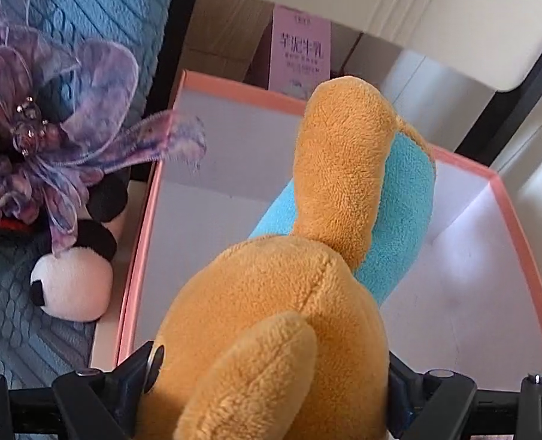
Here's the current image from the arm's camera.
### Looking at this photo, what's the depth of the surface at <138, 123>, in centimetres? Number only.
26.7

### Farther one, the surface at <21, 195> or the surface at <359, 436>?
surface at <21, 195>

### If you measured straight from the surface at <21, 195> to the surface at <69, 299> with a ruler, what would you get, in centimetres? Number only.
7.4

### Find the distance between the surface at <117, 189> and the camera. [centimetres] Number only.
28.5

